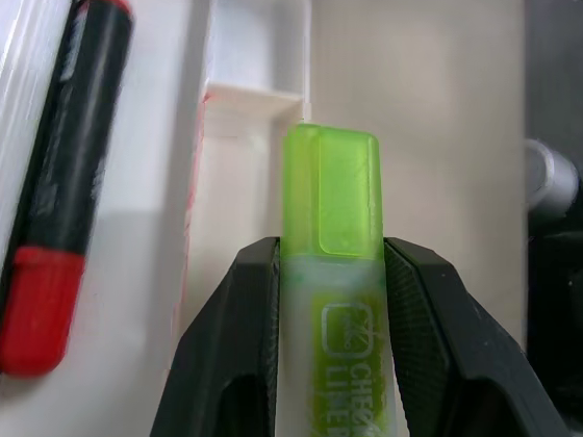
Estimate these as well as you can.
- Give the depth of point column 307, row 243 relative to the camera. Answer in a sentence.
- The camera is 88 millimetres from point column 307, row 243.
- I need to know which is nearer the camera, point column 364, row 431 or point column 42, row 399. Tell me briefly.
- Closer: point column 364, row 431
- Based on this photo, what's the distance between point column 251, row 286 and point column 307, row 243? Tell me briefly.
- Close to 19 millimetres.
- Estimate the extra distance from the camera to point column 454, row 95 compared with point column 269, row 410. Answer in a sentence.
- Point column 454, row 95 is 122 millimetres farther back.
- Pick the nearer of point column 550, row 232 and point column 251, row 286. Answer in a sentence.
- It's point column 251, row 286.
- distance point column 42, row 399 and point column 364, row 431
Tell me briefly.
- Looks like 94 millimetres.
